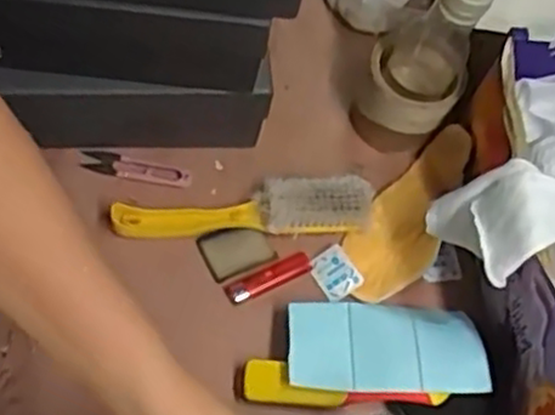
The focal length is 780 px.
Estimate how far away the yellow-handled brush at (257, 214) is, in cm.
69.2
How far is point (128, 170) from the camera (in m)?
0.722
